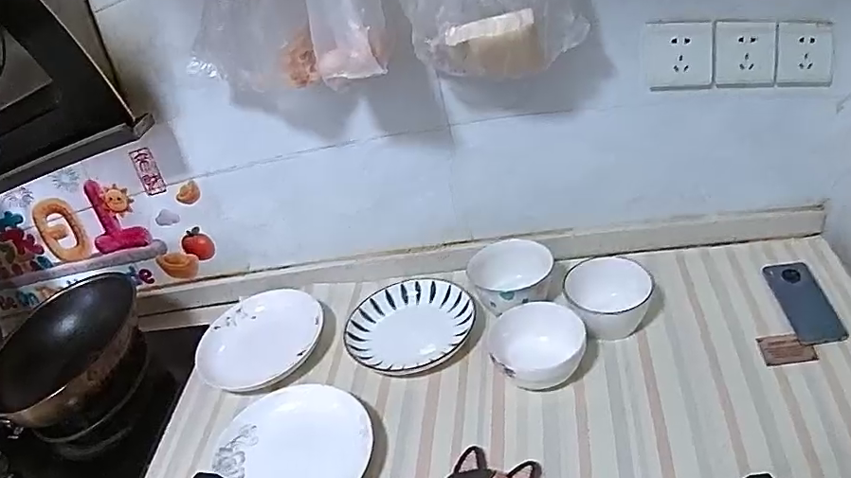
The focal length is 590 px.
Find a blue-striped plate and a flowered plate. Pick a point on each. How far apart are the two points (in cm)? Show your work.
Blue-striped plate: pixel (407, 327), depth ~ 80.5 cm
Flowered plate: pixel (258, 341), depth ~ 83.2 cm
Offset across the image ~ 23.3 cm
Depth offset = 83.2 - 80.5 = 2.7 cm
Distance = sqrt(offset across the image**2 + depth offset**2) = sqrt(23.3**2 + 2.7**2) = 23.5 cm
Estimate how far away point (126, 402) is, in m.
0.705
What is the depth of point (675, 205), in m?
0.805
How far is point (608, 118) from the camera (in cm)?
71.9
